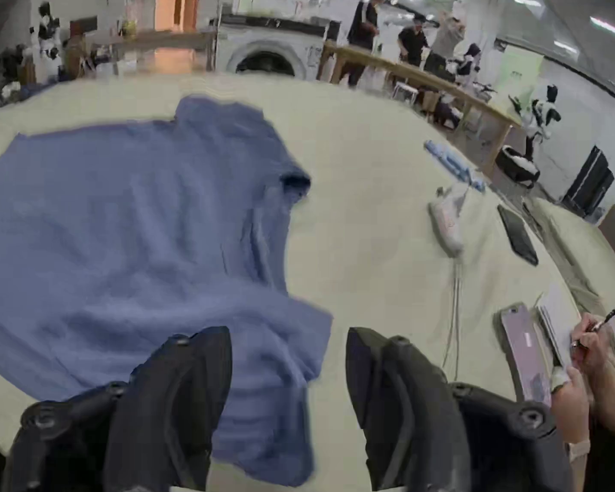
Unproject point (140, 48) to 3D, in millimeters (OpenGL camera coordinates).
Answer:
(-1018, 1205, -918)

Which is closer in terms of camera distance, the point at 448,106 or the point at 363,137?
the point at 363,137

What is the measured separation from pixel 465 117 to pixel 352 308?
2616 millimetres

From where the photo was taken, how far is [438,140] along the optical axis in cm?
66.7

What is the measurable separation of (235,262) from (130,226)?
0.128 m

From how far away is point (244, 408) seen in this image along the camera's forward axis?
148 mm

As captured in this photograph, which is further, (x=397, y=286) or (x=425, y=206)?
(x=425, y=206)

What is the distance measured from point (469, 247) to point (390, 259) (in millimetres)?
160

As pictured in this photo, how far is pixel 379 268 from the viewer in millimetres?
260

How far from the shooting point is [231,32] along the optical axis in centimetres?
89.8

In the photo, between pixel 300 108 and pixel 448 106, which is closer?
pixel 300 108

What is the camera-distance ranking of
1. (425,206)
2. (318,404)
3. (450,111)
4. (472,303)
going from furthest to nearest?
(450,111)
(425,206)
(472,303)
(318,404)

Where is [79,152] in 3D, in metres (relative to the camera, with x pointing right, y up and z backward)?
(-0.380, 0.148, -0.267)

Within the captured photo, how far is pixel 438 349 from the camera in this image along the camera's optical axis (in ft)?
0.680

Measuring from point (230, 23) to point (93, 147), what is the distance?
1147mm

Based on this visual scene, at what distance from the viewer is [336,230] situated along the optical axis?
0.284m

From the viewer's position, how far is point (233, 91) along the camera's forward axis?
58.3 cm

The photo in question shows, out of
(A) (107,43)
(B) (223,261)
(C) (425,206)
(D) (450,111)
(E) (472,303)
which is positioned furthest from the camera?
(D) (450,111)

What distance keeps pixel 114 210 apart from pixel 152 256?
9.6cm

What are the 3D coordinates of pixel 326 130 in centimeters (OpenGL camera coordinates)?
(4.3, 24.4, -48.2)

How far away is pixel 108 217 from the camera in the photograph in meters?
0.216

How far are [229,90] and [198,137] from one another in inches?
15.21

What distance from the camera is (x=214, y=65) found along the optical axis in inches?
41.04
